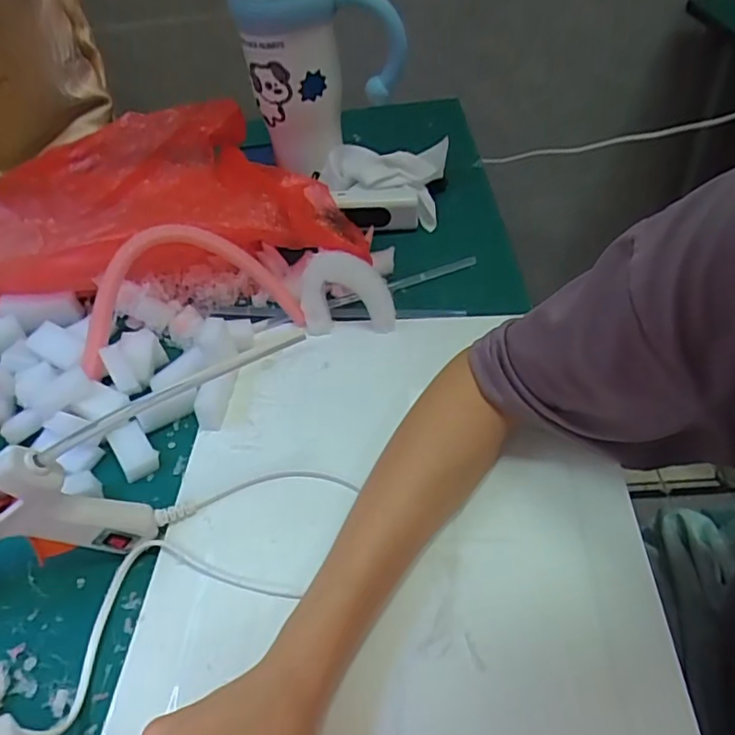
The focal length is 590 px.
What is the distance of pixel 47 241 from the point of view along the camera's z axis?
1.879ft

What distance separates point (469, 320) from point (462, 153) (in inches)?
10.58

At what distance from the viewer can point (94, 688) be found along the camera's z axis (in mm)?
328

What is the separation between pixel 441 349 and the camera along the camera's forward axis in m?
0.492

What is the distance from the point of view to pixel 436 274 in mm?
558

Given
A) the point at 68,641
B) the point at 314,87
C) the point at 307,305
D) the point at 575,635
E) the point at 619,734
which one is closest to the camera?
the point at 619,734

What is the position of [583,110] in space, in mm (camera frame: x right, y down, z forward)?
(495, -588, 1344)

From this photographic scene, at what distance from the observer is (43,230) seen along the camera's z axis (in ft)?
1.909

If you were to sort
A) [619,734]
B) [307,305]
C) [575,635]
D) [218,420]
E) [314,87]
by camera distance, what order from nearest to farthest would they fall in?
[619,734]
[575,635]
[218,420]
[307,305]
[314,87]

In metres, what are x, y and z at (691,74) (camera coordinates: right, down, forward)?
(0.636, -0.576, 1.153)

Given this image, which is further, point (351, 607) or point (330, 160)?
point (330, 160)

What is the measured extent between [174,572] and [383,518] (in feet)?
0.451

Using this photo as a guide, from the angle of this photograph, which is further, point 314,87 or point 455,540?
point 314,87

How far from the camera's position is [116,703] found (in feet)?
1.026

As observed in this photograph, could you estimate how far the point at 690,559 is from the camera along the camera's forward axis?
48.3 centimetres

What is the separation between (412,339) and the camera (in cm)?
49.7

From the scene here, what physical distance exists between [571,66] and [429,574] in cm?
123.5

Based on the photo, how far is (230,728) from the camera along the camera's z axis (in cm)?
25.2

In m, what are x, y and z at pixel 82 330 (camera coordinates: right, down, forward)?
(-0.237, -0.030, 0.489)

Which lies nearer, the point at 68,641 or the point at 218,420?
the point at 68,641

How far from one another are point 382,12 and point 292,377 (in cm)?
42.9

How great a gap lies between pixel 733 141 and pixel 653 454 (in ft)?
3.429

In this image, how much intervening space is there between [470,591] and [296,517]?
0.118 metres
